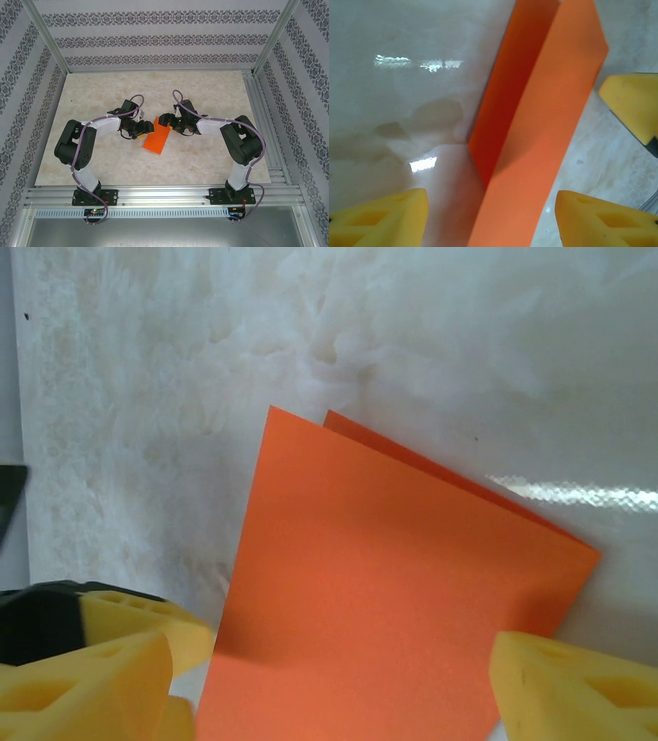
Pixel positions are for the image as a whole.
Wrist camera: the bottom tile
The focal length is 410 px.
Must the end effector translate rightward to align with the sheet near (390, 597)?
Yes
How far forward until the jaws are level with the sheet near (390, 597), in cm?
I'd say 2.2 centimeters.
